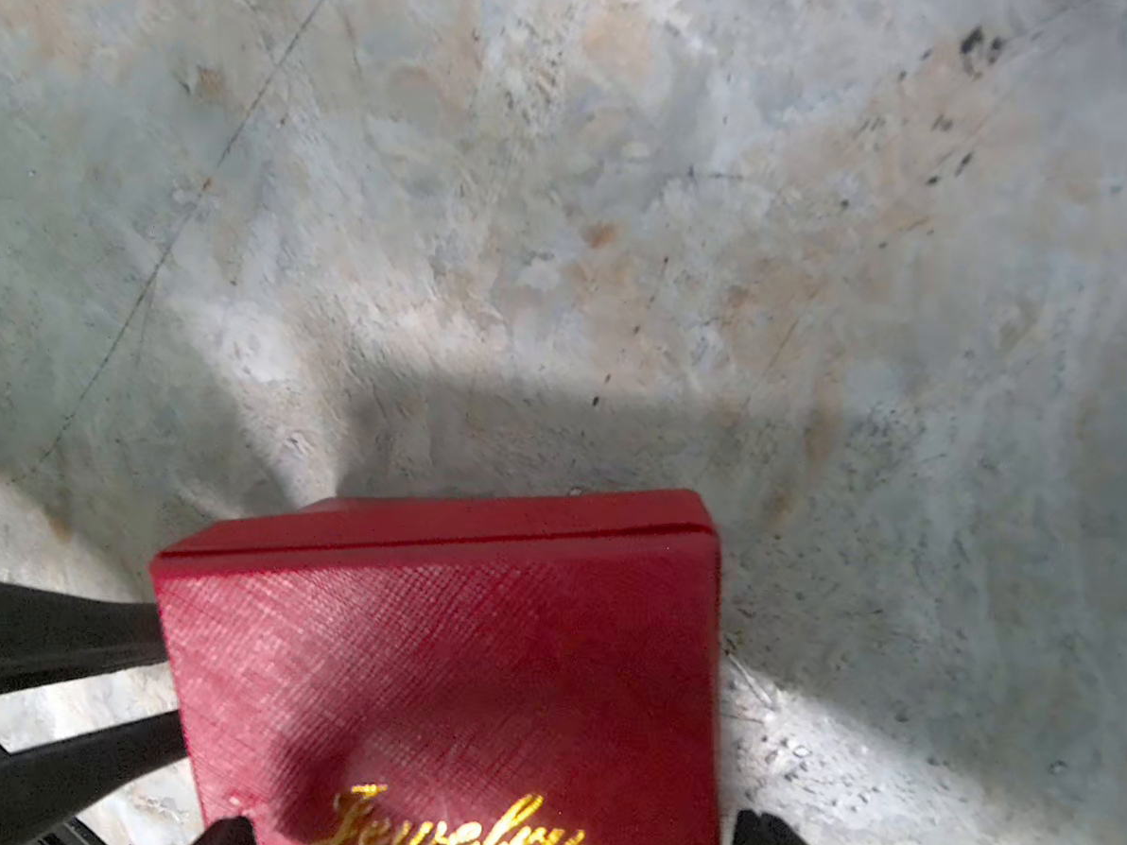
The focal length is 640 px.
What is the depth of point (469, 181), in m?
0.12
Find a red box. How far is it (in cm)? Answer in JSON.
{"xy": [430, 661], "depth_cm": 8.9}
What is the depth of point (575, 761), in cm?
9.0
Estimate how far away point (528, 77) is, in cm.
11.3
